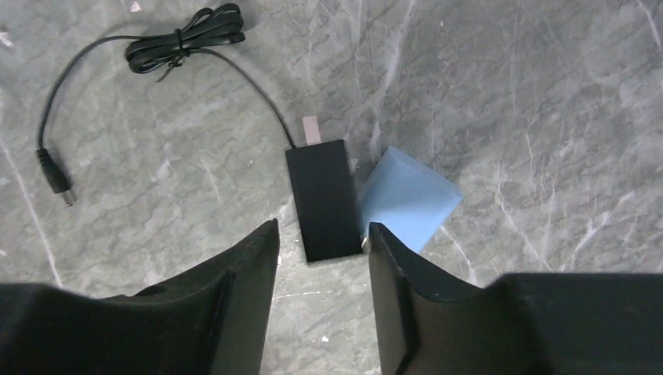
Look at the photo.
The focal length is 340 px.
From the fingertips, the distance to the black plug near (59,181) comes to 16.9 cm.
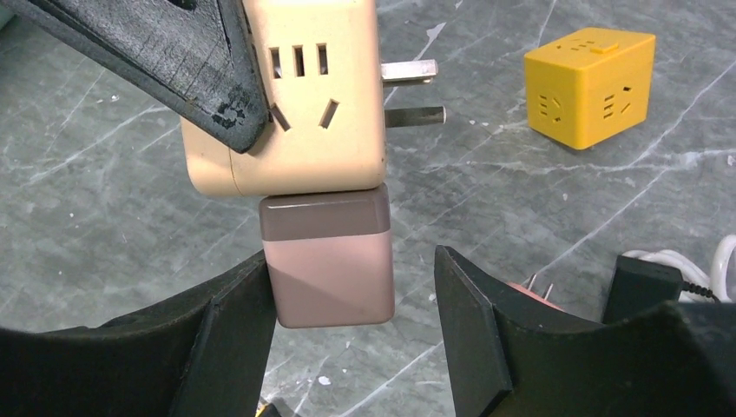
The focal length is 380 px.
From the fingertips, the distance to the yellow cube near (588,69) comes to 18.9 cm.
